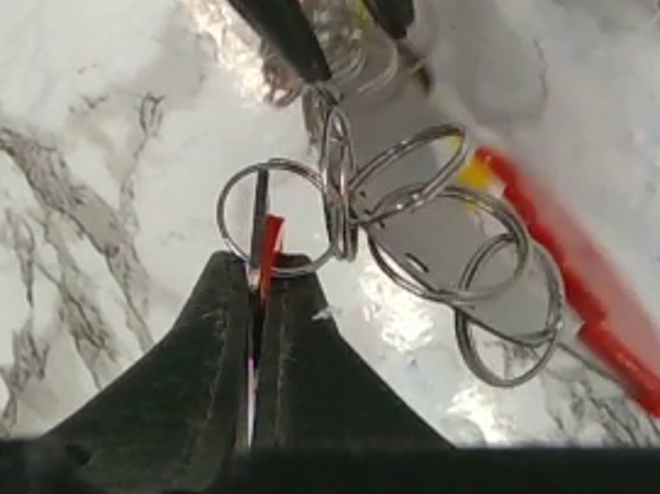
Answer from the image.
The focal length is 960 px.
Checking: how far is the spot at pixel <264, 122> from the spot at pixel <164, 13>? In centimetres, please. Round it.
5
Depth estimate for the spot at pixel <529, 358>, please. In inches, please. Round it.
12
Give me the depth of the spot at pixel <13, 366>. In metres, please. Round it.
0.34
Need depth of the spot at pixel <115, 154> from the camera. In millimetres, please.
313
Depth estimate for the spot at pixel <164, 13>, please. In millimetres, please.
299
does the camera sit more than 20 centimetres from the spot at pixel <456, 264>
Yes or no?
yes
